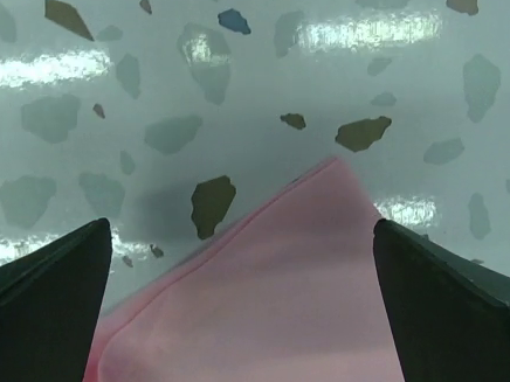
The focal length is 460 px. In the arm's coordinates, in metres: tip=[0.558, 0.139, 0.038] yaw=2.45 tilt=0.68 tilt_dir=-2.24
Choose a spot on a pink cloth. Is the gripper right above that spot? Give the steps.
Pink cloth: pixel (257, 347)
Where the gripper would land: (242, 217)
Error right in the image ≈ 0.006 m
Error up in the image ≈ -0.055 m
Image right, in the arm's axes = (cos(yaw), sin(yaw)) = (cos(2.45), sin(2.45)) = (-0.770, 0.638)
Image up, in the arm's axes = (-sin(yaw), cos(yaw)) = (-0.638, -0.770)
Move = error right × image right + error up × image up = 0.006 × (-0.770, 0.638) + (-0.055) × (-0.638, -0.770) = (0.030, 0.046) m
Target = tip + move = (0.558, 0.139) + (0.030, 0.046) = (0.588, 0.185) m
Distance to move = √(0.030² + 0.046²) = 0.055 m
Lined up (within 0.02 m)? 0.055 ≥ 0.02, so no
